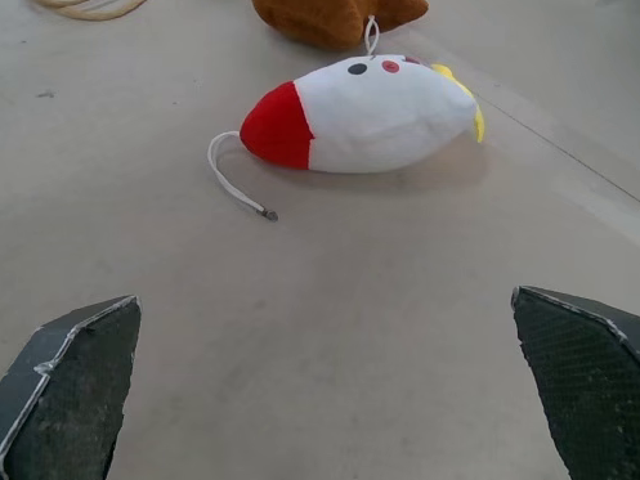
(1) What's the distance to the spot at pixel (214,76) from the camera position?
Solution: About 30 cm
(2) How much distance lies between the spot at pixel (565,393) and the spot at pixel (264,16), point to point?
Solution: About 30 cm
(3) Of the two, the spot at pixel (383,245) and the spot at pixel (565,393), which is closest to the camera?
Solution: The spot at pixel (565,393)
(4) Say how far the spot at pixel (383,245) is from the spot at pixel (251,196).
Solution: About 7 cm
(5) Where along the depth axis is the spot at pixel (49,342), counting from the camera?
Solution: About 7 cm
(6) Is it the spot at pixel (264,16) or the spot at pixel (251,196) that's closer to the camera?
Solution: The spot at pixel (251,196)
